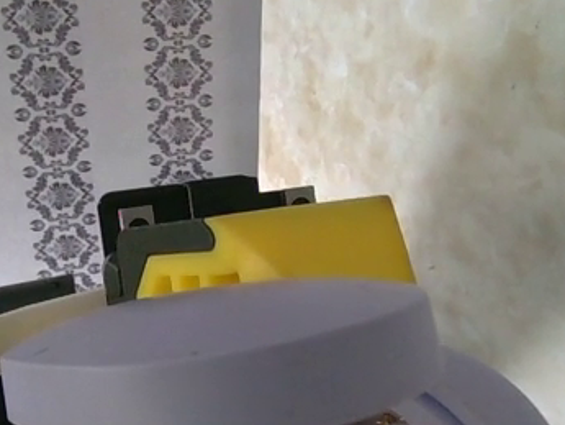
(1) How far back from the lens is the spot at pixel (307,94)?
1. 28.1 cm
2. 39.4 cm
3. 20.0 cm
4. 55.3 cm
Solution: 4
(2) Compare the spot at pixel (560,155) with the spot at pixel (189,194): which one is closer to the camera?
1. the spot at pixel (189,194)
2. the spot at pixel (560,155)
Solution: 1
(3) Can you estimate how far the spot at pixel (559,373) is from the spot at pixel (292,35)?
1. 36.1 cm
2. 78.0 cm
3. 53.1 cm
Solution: 1
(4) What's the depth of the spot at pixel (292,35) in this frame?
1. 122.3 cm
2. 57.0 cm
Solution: 2
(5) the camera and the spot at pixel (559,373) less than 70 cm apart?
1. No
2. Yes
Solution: 2
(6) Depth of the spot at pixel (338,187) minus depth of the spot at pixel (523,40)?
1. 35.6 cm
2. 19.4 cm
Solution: 2
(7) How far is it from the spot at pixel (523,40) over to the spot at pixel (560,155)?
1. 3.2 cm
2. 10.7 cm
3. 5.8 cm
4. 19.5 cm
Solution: 3
